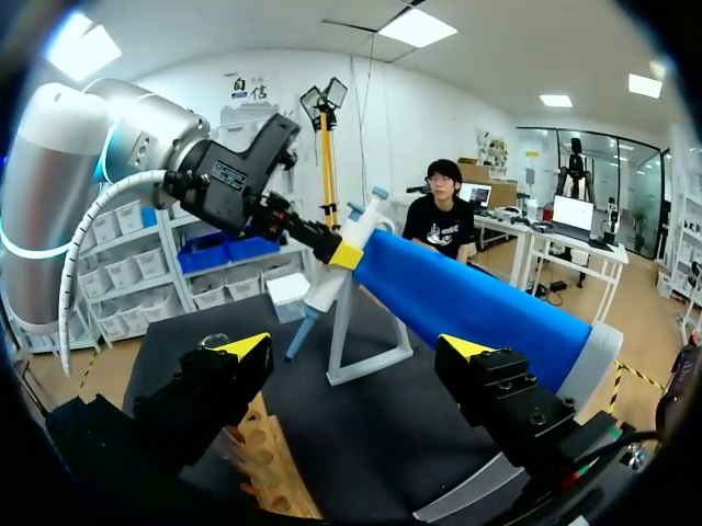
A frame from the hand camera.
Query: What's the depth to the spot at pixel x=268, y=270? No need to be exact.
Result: 209 cm
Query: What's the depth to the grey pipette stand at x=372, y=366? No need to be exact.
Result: 38 cm
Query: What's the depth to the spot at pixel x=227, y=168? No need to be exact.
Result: 16 cm
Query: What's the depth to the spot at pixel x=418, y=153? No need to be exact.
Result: 284 cm
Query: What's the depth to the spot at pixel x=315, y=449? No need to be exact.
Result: 24 cm
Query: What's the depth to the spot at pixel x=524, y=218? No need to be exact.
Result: 132 cm
